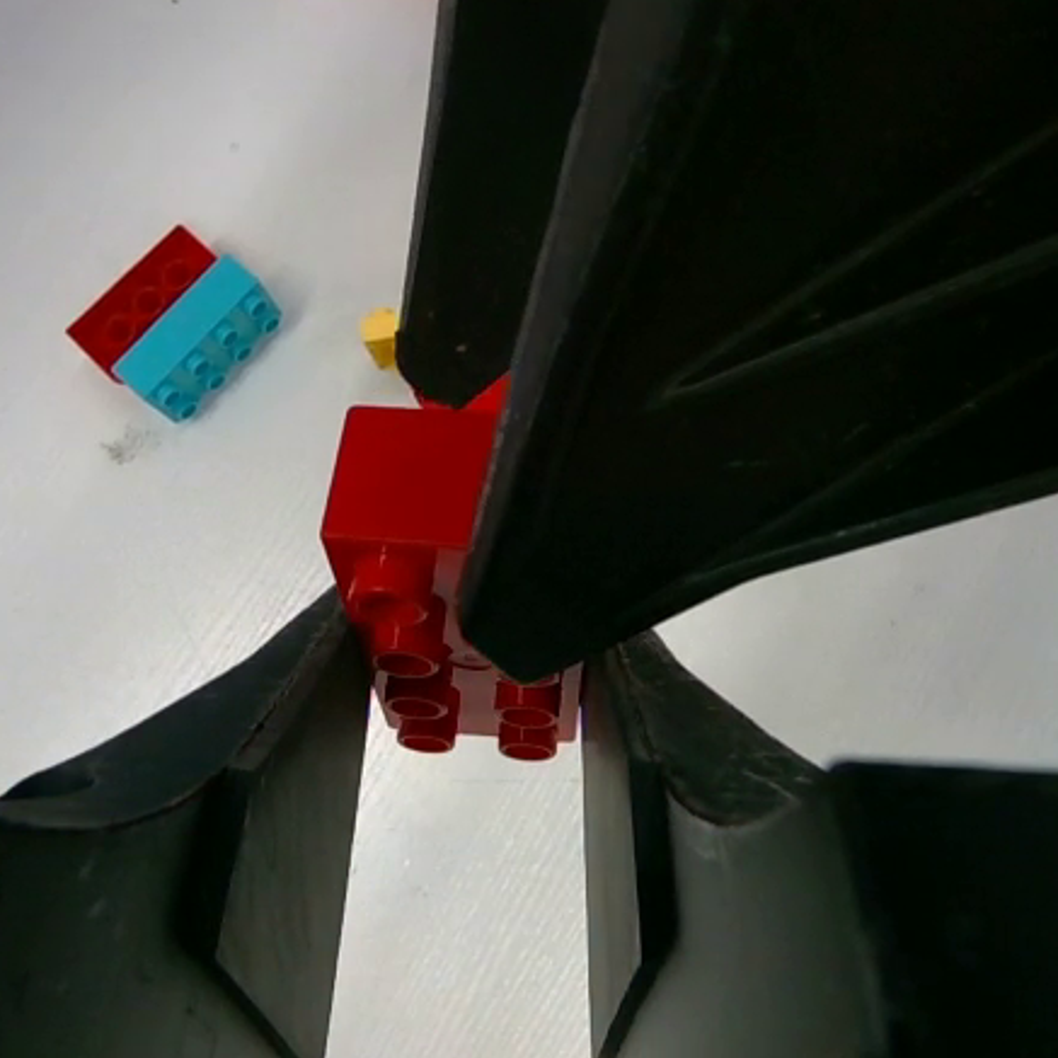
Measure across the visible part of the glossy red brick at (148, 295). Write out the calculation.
True size ≈ 6.3 cm
Endpoints: (89, 355), (202, 242)
Size in the image = √((202 − 89)² + (355 − 242)²) = 160 px
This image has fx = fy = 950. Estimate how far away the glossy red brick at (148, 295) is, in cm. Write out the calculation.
Distance = focal length × true size / size in the image = 950 × 6.3 / 160 = 37.4 cm
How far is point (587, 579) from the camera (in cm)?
8.8
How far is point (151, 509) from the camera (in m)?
0.376
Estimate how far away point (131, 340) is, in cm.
37.0
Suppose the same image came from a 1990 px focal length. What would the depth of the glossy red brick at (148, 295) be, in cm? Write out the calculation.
Distance = focal length × true size / size in the image = 1990 × 6.3 / 160 = 78.4 cm
